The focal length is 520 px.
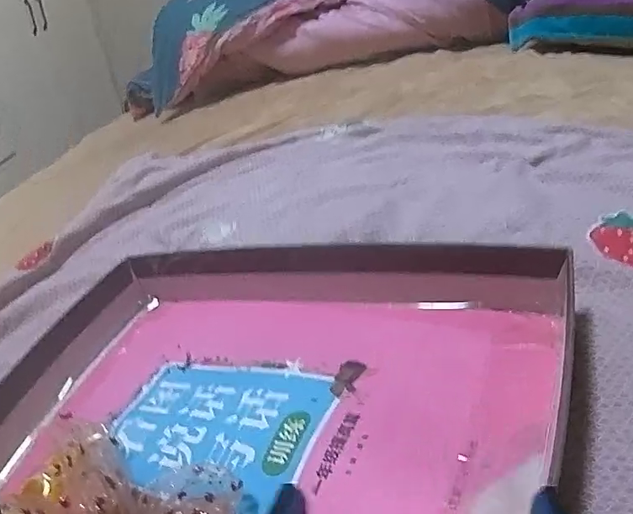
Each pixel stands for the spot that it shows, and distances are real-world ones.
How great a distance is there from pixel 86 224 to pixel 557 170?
1.564 feet

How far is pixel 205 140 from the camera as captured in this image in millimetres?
865

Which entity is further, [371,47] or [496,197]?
[371,47]

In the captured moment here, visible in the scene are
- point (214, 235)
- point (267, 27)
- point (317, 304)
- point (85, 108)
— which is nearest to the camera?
point (317, 304)

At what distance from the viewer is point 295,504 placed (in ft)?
0.340

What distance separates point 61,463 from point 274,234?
9.31 inches

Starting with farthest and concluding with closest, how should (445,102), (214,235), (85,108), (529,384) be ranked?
1. (85,108)
2. (445,102)
3. (214,235)
4. (529,384)

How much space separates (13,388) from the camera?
0.919 feet

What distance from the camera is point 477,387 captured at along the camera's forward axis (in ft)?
0.692

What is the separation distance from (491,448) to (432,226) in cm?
18.7

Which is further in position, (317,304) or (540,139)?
(540,139)

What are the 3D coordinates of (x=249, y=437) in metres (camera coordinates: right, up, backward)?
(-0.032, -0.079, -0.221)

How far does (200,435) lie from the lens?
0.231 m

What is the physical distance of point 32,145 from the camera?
2295 mm

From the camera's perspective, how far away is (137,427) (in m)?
0.250

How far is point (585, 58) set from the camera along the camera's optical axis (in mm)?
809

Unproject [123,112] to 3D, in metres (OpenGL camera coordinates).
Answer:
(-1.132, 0.868, -2.782)

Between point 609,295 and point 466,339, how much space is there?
79 millimetres

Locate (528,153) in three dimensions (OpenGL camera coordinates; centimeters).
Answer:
(17.6, 9.6, -41.4)

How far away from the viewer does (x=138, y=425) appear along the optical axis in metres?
0.251

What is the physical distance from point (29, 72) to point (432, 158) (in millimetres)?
2559

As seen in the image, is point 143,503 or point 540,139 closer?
point 143,503

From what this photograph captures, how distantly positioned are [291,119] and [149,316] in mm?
519
